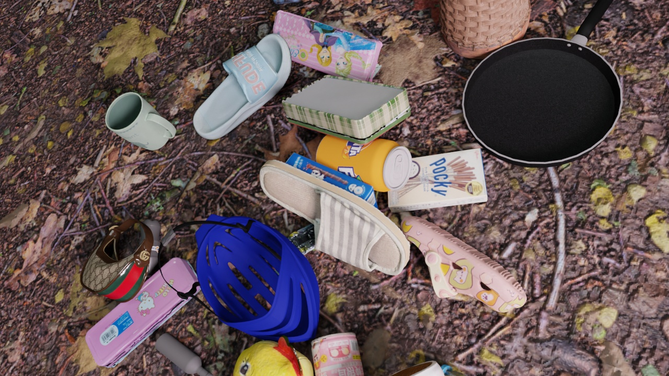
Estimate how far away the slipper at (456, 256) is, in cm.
66.8
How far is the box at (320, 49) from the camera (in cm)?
91.4
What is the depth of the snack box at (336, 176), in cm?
76.2
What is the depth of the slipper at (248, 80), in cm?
90.7
